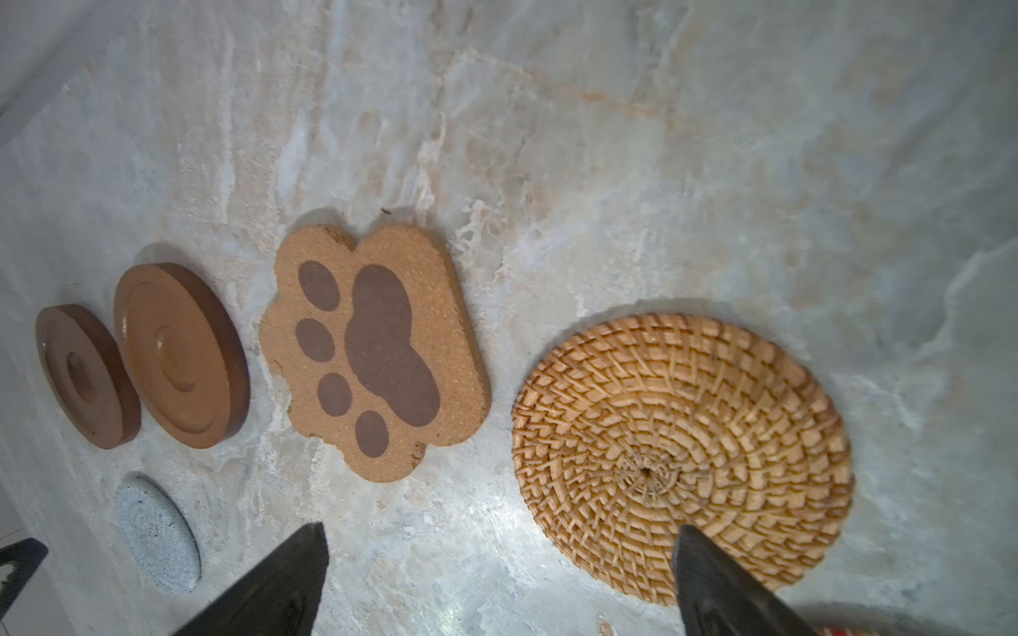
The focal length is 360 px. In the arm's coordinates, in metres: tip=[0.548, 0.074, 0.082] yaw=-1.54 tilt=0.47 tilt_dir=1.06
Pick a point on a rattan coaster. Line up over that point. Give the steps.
Rattan coaster: pixel (676, 425)
Going straight down, the gripper lands at: (539, 447)
Gap right in the picture ≈ 0.047 m
Gap up in the picture ≈ 0.018 m
Picture right, in the arm's axes = (cos(yaw), sin(yaw)) = (cos(-1.54), sin(-1.54)) = (0.031, -1.000)
Picture up, in the arm's axes = (-sin(yaw), cos(yaw)) = (1.000, 0.031)
Move = gap right × picture right + gap up × picture up = 0.047 × (0.031, -1.000) + 0.018 × (1.000, 0.031) = (0.019, -0.046) m
Goal = tip + move = (0.548, 0.074) + (0.019, -0.046) = (0.567, 0.028) m
Length of the move = √(0.019² + (-0.046)²) = 0.050 m
Already lined up (within 0.02 m)? 0.050 ≥ 0.02, so no
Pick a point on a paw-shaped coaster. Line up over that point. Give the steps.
Paw-shaped coaster: pixel (369, 343)
Going straight down, the gripper lands at: (539, 447)
Gap right in the picture ≈ -0.078 m
Gap up in the picture ≈ 0.034 m
Picture right, in the arm's axes = (cos(yaw), sin(yaw)) = (cos(-1.54), sin(-1.54)) = (0.031, -1.000)
Picture up, in the arm's axes = (-sin(yaw), cos(yaw)) = (1.000, 0.031)
Move = gap right × picture right + gap up × picture up = -0.078 × (0.031, -1.000) + 0.034 × (1.000, 0.031) = (0.032, 0.079) m
Goal = tip + move = (0.548, 0.074) + (0.032, 0.079) = (0.580, 0.153) m
Length of the move = √(0.032² + 0.079²) = 0.085 m
Already lined up (within 0.02 m)? 0.085 ≥ 0.02, so no
